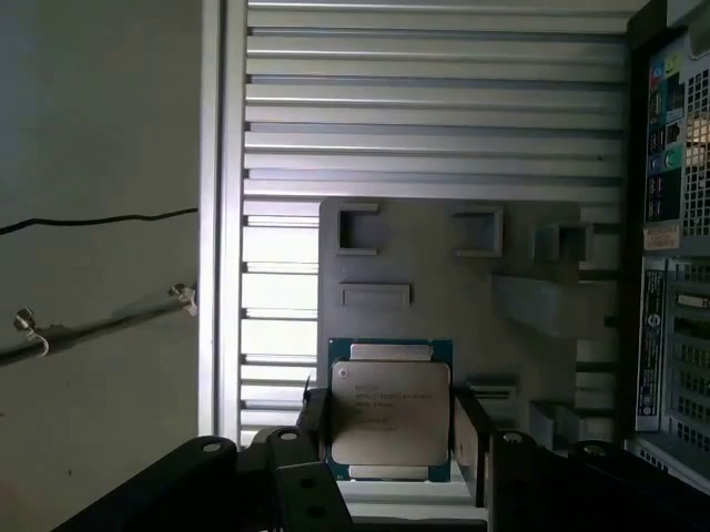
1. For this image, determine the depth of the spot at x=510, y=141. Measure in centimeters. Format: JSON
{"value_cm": 36.7}
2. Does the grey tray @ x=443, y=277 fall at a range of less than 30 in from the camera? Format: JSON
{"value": true}
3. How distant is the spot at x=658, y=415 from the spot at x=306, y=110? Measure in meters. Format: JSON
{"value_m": 0.382}
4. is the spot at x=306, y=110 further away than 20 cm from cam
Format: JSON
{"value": true}
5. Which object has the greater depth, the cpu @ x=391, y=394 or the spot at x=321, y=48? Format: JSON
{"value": "spot at x=321, y=48"}
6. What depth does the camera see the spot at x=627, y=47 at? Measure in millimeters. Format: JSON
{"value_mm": 356}
